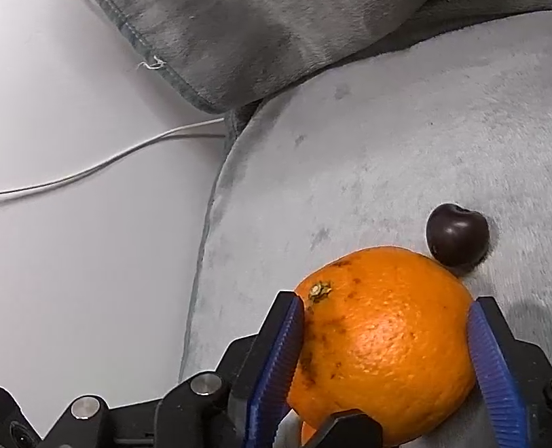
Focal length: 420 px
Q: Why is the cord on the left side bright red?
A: The cord on the left isn't red; it is white.
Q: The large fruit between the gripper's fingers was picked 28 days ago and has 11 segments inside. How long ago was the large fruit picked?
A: 28 days ago
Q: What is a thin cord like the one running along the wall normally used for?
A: Carrying power or signals
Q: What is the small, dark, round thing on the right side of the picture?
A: A dark cherry
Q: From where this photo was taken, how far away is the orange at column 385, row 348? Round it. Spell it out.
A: eleven centimetres
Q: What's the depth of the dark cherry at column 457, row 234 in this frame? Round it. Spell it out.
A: fourteen centimetres
